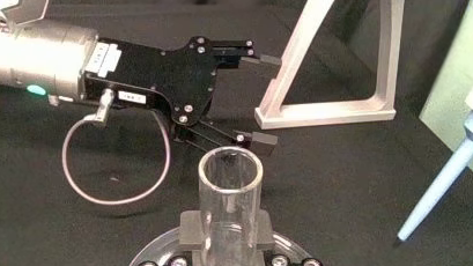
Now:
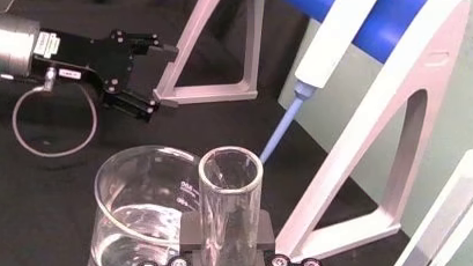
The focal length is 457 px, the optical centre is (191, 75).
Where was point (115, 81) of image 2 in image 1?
[189, 108]
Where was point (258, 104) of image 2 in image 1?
[396, 126]
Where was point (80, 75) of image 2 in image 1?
[145, 99]
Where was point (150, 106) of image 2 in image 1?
[238, 143]
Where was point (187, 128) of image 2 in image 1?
[299, 161]
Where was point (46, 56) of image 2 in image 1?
[102, 74]
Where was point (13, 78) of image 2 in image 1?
[72, 100]
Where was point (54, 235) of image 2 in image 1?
out of view
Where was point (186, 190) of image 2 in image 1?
out of view
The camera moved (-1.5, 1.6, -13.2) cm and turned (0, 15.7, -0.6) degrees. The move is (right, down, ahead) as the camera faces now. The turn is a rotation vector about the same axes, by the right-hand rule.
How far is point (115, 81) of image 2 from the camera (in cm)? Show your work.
In image 1: (189, 108)
Lens distortion: small
With the camera's turn undone = (189, 108) rotated by (0, -15.7, 0.6) degrees = (60, 109)
Parallax in x = 60 − 115 = -55 px
Pixels from centre = 60 − 191 = -131 px
Depth = (focal length × move right − pixels from centre × move ahead) ÷ parallax = (457 × (-1.5) − (-131) × (-13.2)) ÷ (-55) = (-685.5 − 1729.2) ÷ (-55) = -2414.7 ÷ (-55) = 43.9 cm
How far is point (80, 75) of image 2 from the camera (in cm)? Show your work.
In image 1: (145, 99)
Lens distortion: small
With the camera's turn undone = (145, 99) rotated by (0, -15.7, 0.6) degrees = (11, 99)
Parallax in x = 11 − 80 = -69 px
Pixels from centre = 11 − 191 = -180 px
Depth = (focal length × move right − pixels from centre × move ahead) ÷ parallax = (457 × (-1.5) − (-180) × (-13.2)) ÷ (-69) = (-685.5 − 2376) ÷ (-69) = -3061.5 ÷ (-69) = 44.4 cm
